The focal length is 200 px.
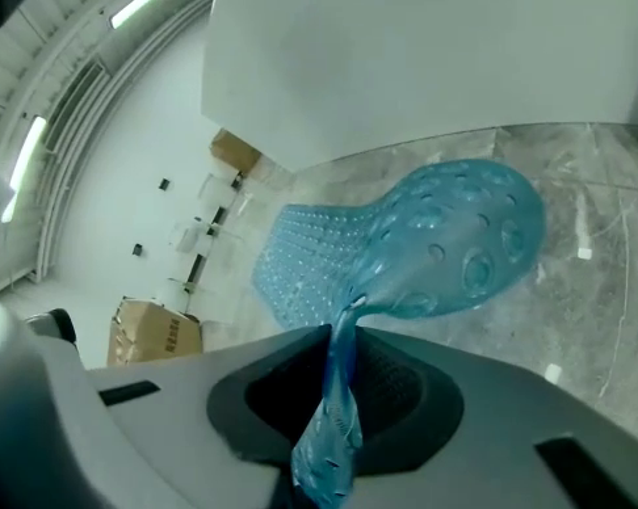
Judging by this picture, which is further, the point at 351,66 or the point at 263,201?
the point at 263,201

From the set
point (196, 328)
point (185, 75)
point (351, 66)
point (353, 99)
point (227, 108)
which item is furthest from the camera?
point (185, 75)

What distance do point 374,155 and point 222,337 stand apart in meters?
1.15

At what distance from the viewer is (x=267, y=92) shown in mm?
470

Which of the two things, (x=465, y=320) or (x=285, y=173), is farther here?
(x=285, y=173)

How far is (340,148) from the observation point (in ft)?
1.97

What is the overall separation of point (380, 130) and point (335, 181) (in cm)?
23.5

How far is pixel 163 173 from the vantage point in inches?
103.72

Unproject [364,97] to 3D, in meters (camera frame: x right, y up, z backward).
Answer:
(0.095, 0.350, -0.356)

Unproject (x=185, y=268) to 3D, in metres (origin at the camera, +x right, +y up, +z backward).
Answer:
(-2.364, -0.283, -3.252)

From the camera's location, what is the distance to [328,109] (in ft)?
1.45

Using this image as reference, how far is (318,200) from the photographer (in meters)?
0.68

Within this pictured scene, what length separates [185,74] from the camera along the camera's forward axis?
2.20 m

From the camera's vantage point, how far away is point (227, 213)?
3.05 m

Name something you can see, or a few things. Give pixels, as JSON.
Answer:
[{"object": "bulging curve", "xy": [448, 243]}]

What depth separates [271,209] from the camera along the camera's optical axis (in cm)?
105.0

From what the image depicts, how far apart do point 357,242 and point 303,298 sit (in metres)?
0.21

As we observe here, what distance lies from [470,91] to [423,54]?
0.345 ft
